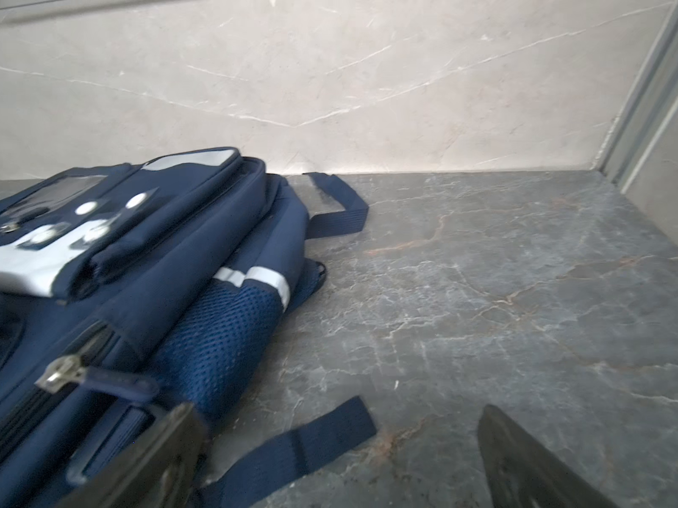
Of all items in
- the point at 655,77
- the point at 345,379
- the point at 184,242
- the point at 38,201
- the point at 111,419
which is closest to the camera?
the point at 111,419

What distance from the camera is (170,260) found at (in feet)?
0.556

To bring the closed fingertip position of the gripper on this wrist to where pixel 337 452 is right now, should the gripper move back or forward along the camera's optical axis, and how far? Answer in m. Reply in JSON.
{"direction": "forward", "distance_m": 0.081}

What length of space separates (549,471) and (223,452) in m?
0.184

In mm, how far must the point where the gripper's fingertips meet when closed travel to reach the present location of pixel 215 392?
86

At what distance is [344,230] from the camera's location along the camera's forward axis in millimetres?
323

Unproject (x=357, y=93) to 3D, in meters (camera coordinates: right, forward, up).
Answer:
(0.025, 0.397, 0.211)

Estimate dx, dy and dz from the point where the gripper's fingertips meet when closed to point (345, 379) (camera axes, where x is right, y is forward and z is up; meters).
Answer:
(0.005, 0.114, -0.036)

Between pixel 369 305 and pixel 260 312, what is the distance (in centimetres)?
11.0

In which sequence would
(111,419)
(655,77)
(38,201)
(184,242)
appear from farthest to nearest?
(655,77) → (38,201) → (184,242) → (111,419)

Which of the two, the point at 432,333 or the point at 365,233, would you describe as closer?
the point at 432,333

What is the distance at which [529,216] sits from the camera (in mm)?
321

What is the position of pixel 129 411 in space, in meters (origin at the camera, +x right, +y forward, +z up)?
(-0.093, 0.126, -0.065)

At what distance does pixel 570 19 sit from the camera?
314mm

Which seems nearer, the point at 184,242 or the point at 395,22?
the point at 184,242

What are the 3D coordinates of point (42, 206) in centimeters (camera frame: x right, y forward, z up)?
(-26.3, 25.2, 4.0)

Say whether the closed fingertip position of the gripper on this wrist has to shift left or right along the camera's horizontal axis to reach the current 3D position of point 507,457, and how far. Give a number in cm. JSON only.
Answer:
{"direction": "right", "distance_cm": 4.7}

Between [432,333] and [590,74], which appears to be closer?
[432,333]

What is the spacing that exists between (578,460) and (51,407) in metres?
0.263

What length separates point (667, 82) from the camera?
0.317 metres

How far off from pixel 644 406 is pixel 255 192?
0.302m

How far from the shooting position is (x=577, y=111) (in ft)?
1.186

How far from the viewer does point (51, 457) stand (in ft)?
0.372

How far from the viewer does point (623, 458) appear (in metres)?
0.162

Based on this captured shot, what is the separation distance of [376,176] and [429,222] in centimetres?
12.3

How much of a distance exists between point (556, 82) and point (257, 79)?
0.387m

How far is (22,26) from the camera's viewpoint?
408 mm
